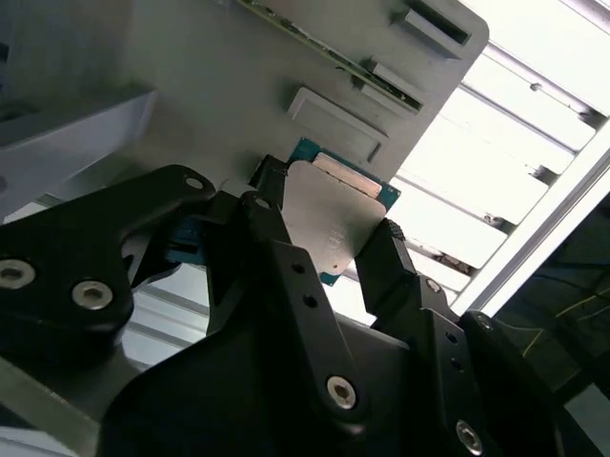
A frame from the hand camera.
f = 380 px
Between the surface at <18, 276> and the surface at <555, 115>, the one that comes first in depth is the surface at <18, 276>.
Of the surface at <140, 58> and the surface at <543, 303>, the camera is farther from the surface at <543, 303>.
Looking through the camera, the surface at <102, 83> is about 0.204 m away.
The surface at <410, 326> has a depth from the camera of 0.105 m.
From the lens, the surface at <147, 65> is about 0.200 m away.
